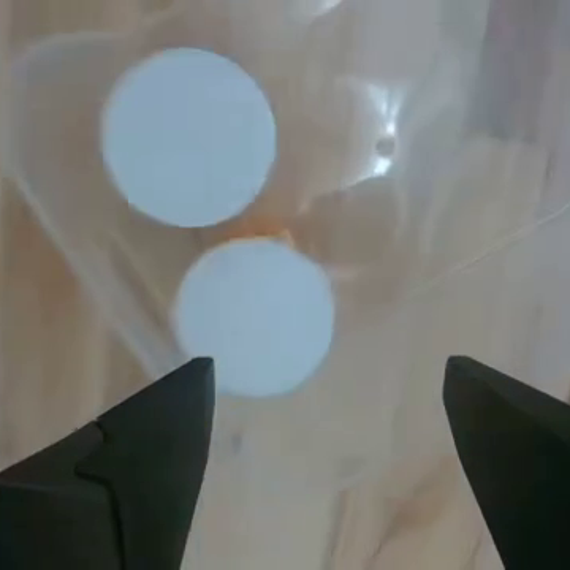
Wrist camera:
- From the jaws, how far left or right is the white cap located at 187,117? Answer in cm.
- Maybe 3 centimetres left.
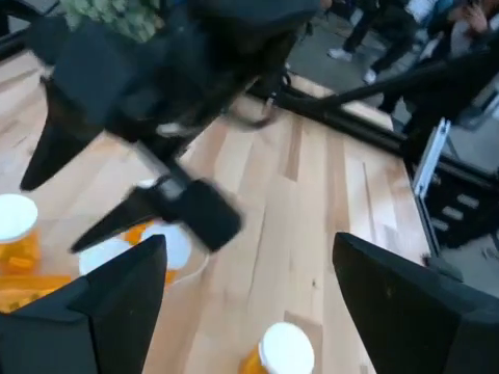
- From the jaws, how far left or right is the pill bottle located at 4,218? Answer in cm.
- Maybe 18 centimetres left.
